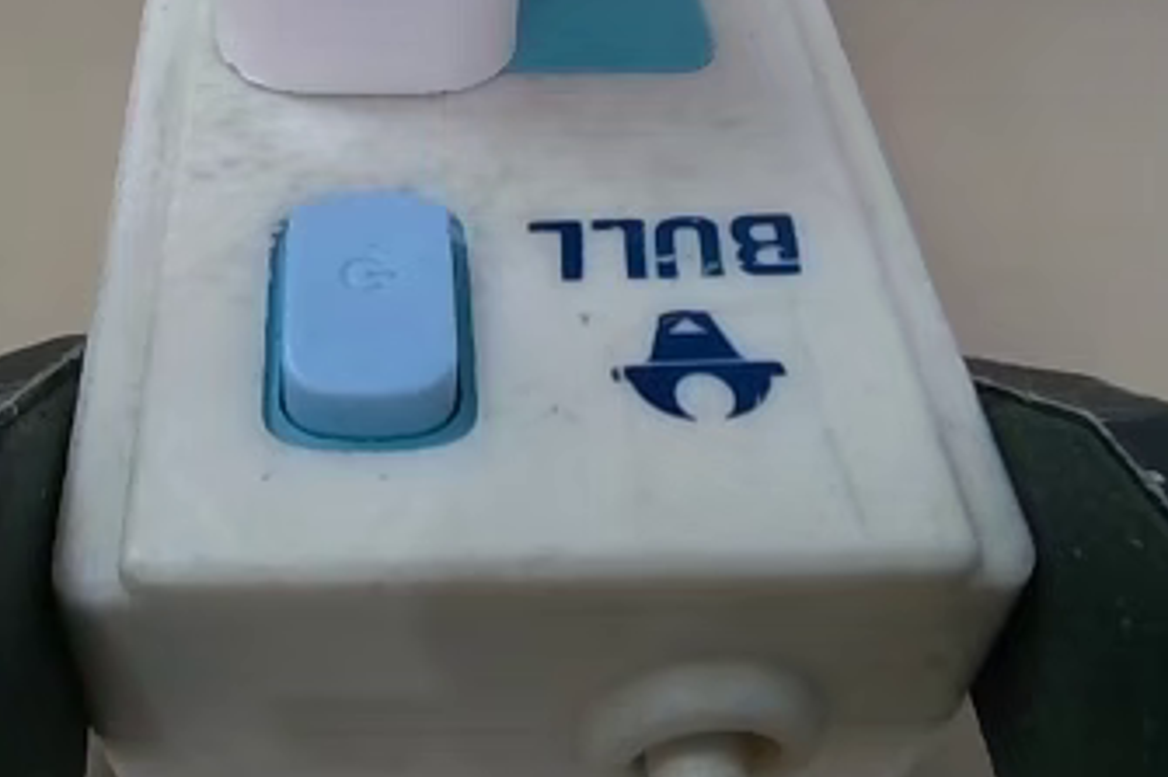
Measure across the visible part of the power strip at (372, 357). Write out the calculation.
Real span ≈ 5.9 cm
Endpoints: (76, 455), (891, 188)
Span in the image = √((891 - 76)² + (455 - 188)²) = 858 px
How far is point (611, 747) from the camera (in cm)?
8.4
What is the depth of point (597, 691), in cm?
8.2
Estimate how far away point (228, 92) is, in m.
0.104
